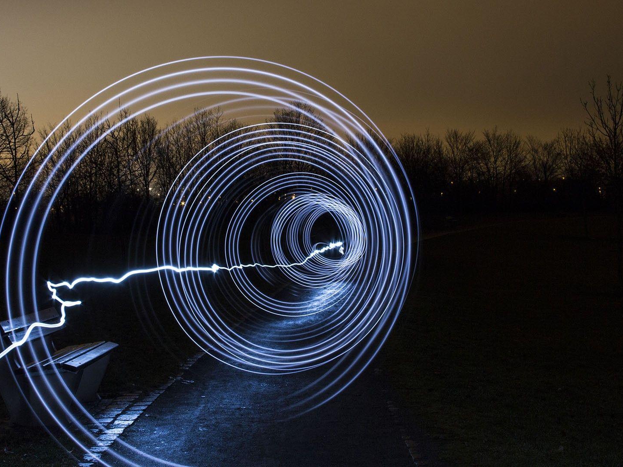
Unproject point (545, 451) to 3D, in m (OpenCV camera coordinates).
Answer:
(1.59, 1.48, 5.03)

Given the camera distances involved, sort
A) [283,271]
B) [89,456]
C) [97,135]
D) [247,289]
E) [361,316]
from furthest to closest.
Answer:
[283,271], [97,135], [247,289], [361,316], [89,456]

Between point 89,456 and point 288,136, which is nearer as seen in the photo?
point 89,456

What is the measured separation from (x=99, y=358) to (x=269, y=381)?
7.06 ft

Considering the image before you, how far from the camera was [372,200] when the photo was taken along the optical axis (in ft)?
57.9

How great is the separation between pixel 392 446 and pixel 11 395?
2.95 meters

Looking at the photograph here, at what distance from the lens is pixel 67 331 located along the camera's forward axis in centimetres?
1108

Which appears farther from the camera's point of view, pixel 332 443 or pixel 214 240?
pixel 214 240

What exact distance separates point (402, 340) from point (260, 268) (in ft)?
62.8

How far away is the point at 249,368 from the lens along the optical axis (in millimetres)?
8632

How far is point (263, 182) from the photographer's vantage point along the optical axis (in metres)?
22.4

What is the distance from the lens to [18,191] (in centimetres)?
2279

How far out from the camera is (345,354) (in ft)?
32.0

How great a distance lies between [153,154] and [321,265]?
38.0ft

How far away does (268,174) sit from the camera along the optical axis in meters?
23.0

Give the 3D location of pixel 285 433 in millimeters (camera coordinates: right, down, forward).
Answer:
(-197, 1509, 5529)

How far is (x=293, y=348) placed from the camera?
10.3 m

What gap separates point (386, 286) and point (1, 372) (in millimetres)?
15420

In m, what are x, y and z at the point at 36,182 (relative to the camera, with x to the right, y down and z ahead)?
(-8.63, -1.61, 22.97)

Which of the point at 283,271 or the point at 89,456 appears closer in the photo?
the point at 89,456

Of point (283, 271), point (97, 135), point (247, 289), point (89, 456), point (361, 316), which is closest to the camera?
point (89, 456)

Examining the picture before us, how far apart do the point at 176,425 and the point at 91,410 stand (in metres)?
0.91

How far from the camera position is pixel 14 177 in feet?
69.8
